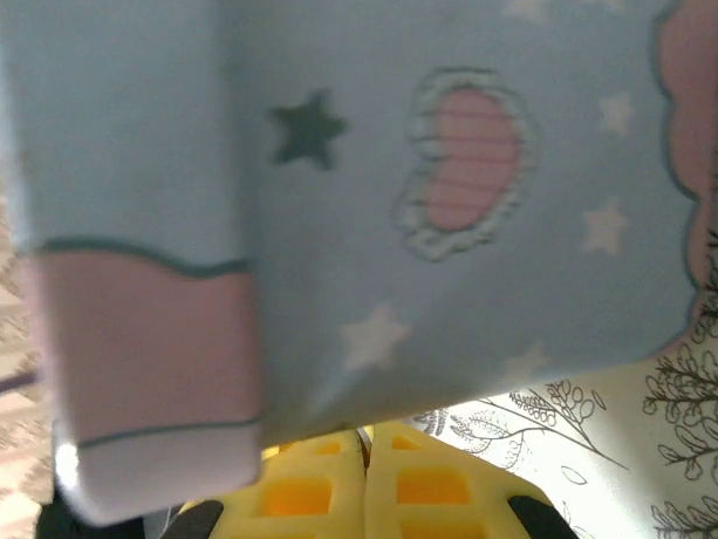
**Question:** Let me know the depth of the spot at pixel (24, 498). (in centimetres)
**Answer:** 60.2 cm

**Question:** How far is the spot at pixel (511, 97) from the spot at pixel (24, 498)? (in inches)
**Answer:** 31.2 in

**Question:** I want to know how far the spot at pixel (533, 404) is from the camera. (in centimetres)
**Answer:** 10.2 cm

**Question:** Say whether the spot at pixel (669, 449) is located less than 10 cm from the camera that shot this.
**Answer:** yes

